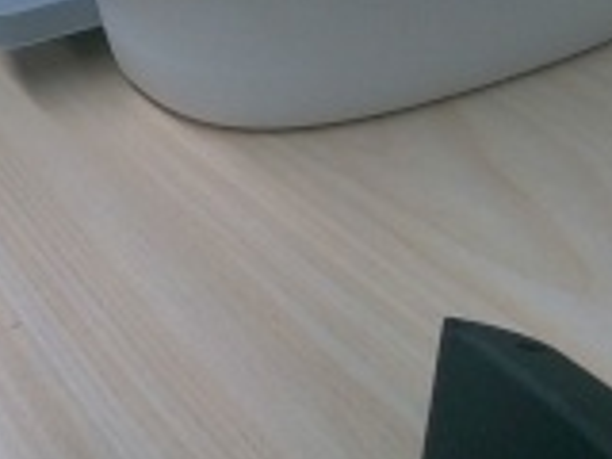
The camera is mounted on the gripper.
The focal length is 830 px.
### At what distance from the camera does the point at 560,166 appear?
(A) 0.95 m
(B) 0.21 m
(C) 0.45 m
B

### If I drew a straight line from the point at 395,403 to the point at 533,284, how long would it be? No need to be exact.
0.04 m.

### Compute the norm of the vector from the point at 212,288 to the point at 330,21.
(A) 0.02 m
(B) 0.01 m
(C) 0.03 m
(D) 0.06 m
D

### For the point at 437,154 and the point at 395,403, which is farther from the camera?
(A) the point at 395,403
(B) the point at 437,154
B

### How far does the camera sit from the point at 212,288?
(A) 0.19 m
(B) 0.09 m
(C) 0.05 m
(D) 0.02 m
A

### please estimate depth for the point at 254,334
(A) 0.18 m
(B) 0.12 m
A

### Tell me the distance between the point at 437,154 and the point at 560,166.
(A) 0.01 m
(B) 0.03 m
B

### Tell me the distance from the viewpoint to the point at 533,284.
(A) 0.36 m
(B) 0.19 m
B

